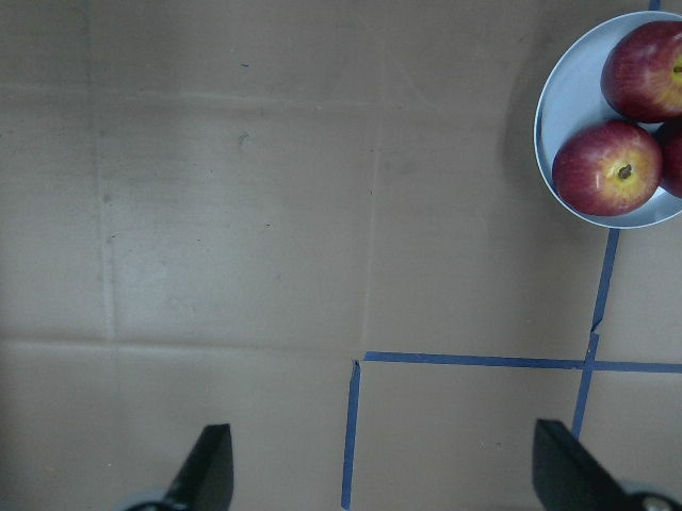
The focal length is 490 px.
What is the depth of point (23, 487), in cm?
52.9
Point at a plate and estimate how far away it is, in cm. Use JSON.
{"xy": [571, 103], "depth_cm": 43.2}
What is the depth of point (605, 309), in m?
0.49
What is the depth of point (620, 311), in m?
0.49
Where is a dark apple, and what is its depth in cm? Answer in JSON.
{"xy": [607, 167], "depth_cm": 38.5}
